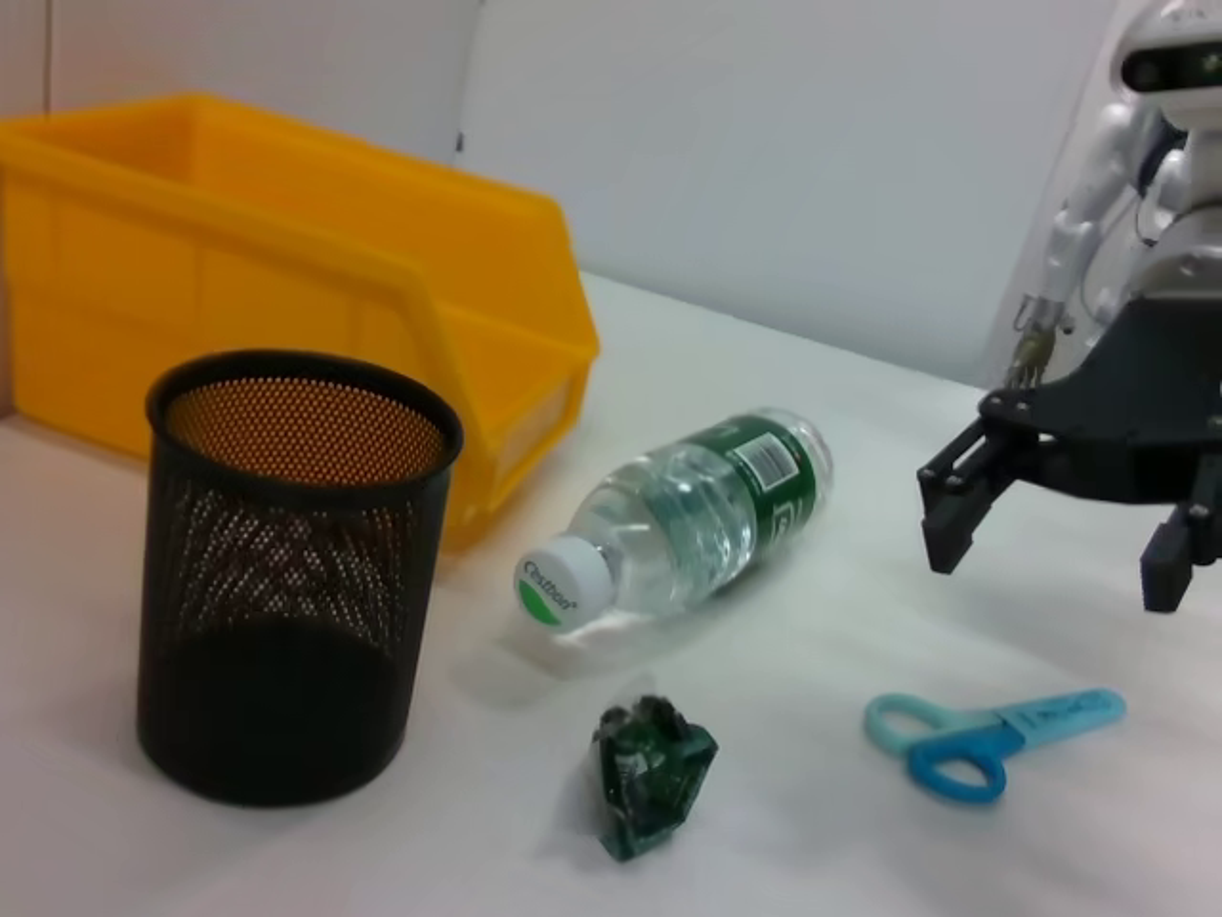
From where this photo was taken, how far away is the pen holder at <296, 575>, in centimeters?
29.8 cm
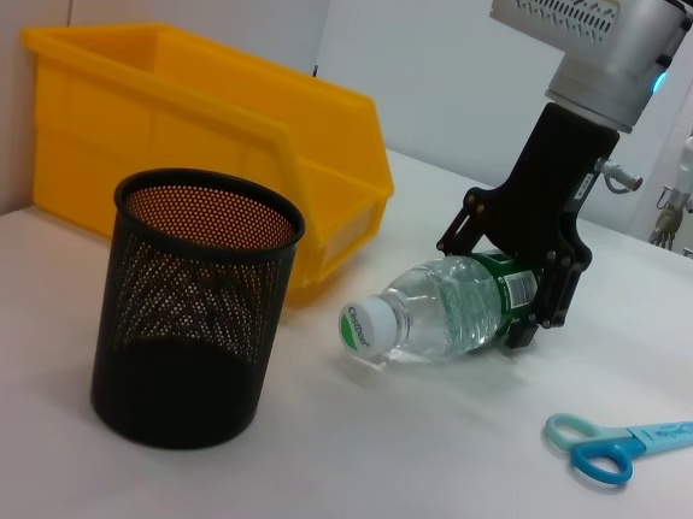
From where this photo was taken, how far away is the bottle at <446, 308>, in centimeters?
43.5 cm
